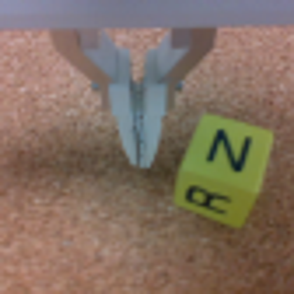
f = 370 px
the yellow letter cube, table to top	1.4 inches.
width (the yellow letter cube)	1.3 inches.
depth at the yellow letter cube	6.1 inches.
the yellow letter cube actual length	1.8 inches.
